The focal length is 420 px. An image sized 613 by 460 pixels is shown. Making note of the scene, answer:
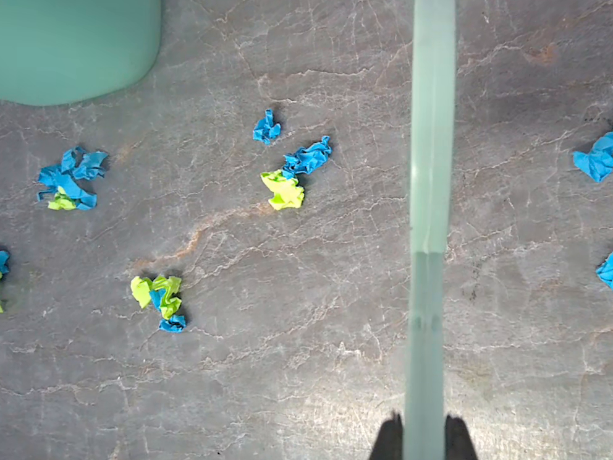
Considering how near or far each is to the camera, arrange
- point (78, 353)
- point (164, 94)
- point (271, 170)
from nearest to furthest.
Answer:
1. point (271, 170)
2. point (164, 94)
3. point (78, 353)

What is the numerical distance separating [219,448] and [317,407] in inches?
3.92

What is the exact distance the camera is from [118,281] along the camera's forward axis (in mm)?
449

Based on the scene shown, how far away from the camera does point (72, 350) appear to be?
0.48 m

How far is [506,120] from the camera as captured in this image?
26.2 centimetres

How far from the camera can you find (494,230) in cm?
26.6

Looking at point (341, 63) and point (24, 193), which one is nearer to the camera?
point (341, 63)

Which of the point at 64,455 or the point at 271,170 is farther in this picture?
the point at 64,455

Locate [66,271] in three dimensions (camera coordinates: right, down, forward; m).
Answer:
(-0.222, 0.035, 0.486)

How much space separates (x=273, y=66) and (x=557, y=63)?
8.94 inches

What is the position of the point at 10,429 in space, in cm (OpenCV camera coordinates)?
(-28.1, 18.4, 52.2)

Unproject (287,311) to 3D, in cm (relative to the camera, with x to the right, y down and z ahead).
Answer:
(-1.1, 6.1, 35.3)

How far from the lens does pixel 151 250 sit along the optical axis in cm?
43.0

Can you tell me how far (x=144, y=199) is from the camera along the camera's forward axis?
0.43m

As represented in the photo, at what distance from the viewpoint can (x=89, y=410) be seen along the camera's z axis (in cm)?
46.5

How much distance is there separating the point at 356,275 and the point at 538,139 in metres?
0.16

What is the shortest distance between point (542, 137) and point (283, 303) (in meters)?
0.23

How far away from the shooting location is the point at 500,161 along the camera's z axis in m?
0.26

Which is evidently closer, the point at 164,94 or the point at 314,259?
the point at 314,259

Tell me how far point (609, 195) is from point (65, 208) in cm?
49.4

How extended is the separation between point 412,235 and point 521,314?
209 millimetres

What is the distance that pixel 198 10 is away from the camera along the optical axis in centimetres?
40.7

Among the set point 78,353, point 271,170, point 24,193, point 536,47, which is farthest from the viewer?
point 24,193
